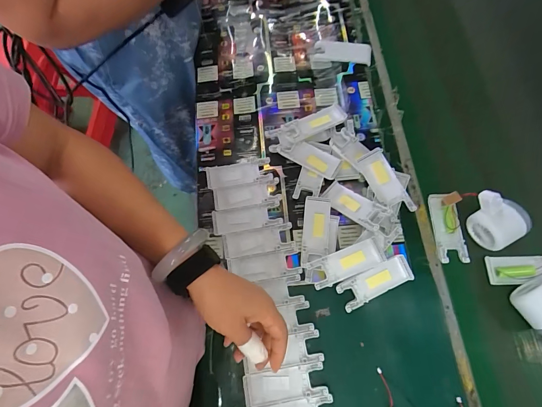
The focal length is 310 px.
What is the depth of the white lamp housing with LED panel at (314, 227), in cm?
45.9
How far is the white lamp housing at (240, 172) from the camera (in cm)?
50.7
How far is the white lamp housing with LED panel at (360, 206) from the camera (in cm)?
46.4
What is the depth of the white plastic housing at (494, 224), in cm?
43.7
